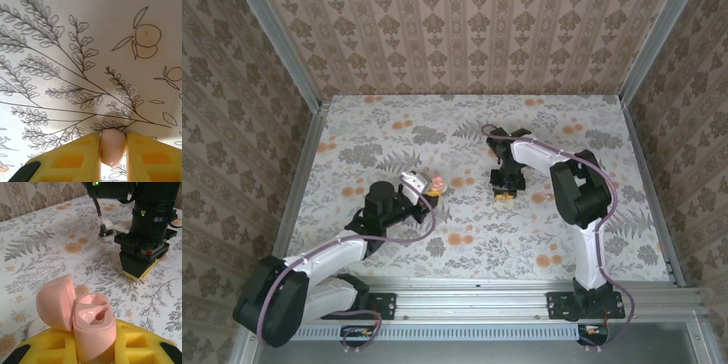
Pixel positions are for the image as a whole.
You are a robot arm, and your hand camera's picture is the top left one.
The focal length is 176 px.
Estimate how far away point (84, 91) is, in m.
0.079
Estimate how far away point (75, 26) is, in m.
0.063
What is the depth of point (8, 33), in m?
0.066
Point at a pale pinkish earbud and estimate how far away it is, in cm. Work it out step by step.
Pixel: (112, 145)
Edge pixels: (113, 129), (113, 168)
Apparent span = 168 − 129 = 39 px
Physical span ≈ 1.9 cm
Distance from the camera = focal length × physical span / apparent span = 176 × 1.9 / 39 = 8.6 cm
